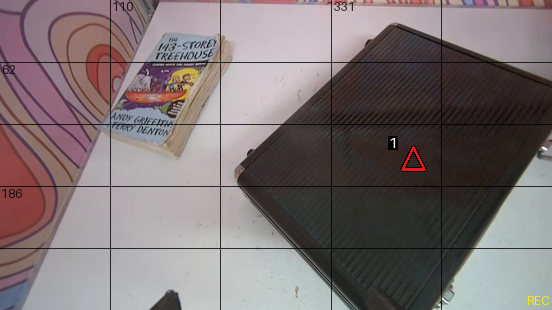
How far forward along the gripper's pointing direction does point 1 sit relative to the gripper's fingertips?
About 142 millimetres.
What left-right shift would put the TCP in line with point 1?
It comes to 143 millimetres right.
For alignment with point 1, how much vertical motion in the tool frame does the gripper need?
You need 9 millimetres up.
